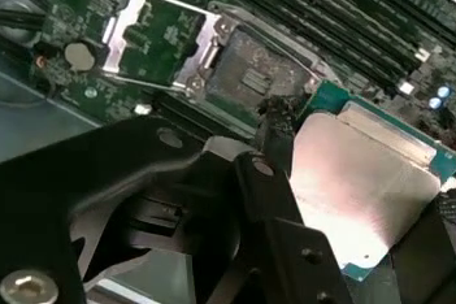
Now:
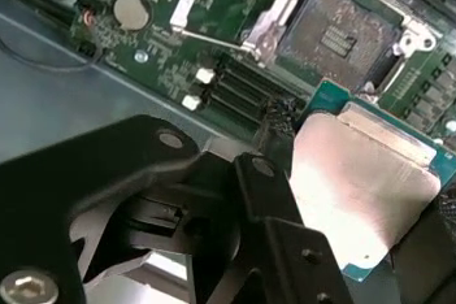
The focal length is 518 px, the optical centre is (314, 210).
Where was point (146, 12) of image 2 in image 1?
[92, 56]
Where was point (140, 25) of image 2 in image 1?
[88, 67]
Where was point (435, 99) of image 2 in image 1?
hidden
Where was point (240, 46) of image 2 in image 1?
[170, 86]
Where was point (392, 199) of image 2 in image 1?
moved
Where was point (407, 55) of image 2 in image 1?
hidden
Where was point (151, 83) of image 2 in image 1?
[100, 115]
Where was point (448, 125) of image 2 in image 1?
hidden
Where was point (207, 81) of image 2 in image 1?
[144, 114]
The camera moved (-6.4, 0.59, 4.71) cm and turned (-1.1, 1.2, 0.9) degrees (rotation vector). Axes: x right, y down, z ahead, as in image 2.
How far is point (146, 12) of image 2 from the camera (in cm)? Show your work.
Same point in image 1: (92, 56)
Lens distortion: small
Without the rotation = (92, 56) rotated by (1.1, -1.2, -0.9) degrees = (75, 47)
Shift in x = 75 - 146 = -71 px
Pixels from centre = 75 - 314 = -239 px
Depth = (focal length × move right - pixels from centre × move ahead) / shift = (518 × (-6.4) - (-239) × 4.71) / (-71) = (-3315.2 - (-1125.69)) / (-71) = -2189.51 / (-71) = 30.8 cm
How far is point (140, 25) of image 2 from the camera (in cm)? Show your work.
Same point in image 1: (88, 67)
Lens distortion: small
Without the rotation = (88, 67) rotated by (1.1, -1.2, -0.9) degrees = (71, 59)
Shift in x = 71 - 140 = -69 px
Pixels from centre = 71 - 314 = -243 px
Depth = (focal length × move right - pixels from centre × move ahead) / shift = (518 × (-6.4) - (-243) × 4.71) / (-69) = (-3315.2 - (-1144.53)) / (-69) = -2170.67 / (-69) = 31.5 cm
